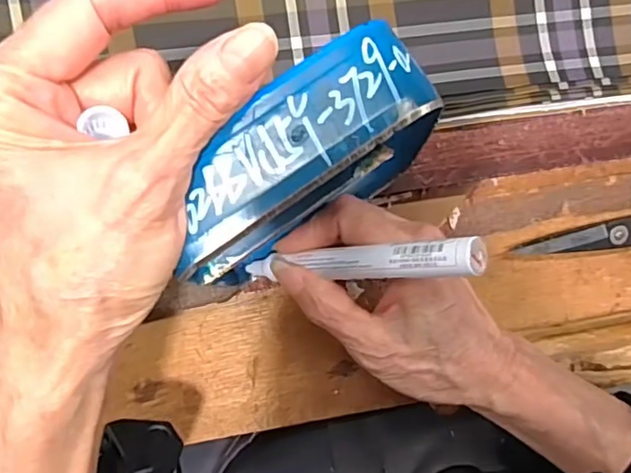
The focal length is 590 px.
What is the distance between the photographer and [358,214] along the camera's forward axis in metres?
0.261

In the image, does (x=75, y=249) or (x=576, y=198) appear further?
(x=576, y=198)

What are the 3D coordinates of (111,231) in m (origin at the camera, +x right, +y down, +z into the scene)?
(-0.055, -0.001, 0.164)

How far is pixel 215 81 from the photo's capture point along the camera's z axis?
17.4 centimetres

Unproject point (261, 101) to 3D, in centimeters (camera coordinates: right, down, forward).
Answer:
(-1.6, -4.2, 18.7)

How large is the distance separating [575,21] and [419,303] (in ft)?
0.625

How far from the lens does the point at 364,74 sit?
0.619 feet

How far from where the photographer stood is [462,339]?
27.1 centimetres

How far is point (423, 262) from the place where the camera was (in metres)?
0.226

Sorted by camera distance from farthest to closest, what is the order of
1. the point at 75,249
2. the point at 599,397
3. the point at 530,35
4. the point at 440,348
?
the point at 530,35
the point at 599,397
the point at 440,348
the point at 75,249

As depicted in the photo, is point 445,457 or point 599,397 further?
point 445,457

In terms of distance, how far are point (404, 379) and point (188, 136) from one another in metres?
0.160

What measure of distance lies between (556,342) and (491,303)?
4.6 centimetres

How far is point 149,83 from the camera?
187 mm

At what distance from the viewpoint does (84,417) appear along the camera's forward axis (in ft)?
0.637

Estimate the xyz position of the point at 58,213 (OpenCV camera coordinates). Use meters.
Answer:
(-0.070, -0.006, 0.165)

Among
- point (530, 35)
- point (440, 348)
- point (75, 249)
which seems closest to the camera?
point (75, 249)

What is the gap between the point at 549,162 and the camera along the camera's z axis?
332 mm

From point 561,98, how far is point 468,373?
16.1cm

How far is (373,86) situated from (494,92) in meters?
0.152

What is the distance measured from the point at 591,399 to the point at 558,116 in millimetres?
156

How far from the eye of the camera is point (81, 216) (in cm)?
16.4

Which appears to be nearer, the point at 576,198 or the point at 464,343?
the point at 464,343
